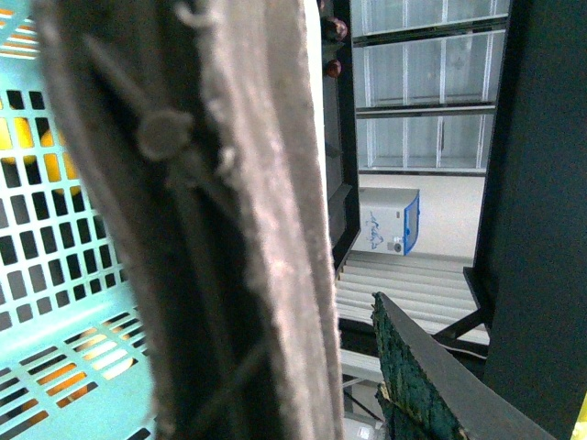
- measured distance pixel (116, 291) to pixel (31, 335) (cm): 7
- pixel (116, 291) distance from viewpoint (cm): 34
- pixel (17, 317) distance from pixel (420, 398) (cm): 32
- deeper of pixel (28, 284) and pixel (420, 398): pixel (28, 284)
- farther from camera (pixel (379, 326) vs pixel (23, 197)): pixel (23, 197)
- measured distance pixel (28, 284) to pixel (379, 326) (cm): 30
